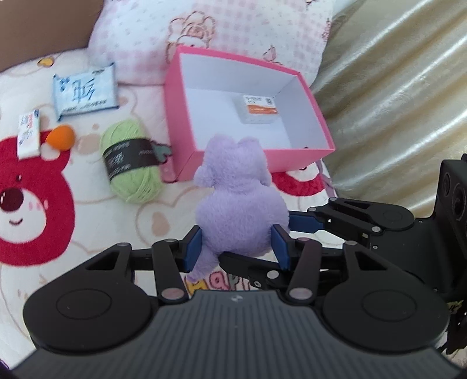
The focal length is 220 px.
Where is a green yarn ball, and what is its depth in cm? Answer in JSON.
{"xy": [138, 186], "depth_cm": 25.9}
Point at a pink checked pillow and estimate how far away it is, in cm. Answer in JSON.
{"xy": [137, 34], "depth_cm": 28.6}
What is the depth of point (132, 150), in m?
0.26
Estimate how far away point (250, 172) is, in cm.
16.3
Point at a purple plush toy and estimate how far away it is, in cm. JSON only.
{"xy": [235, 219], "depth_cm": 14.5}
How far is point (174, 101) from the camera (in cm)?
31.6
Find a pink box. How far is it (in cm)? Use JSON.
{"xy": [205, 82], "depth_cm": 40.7}
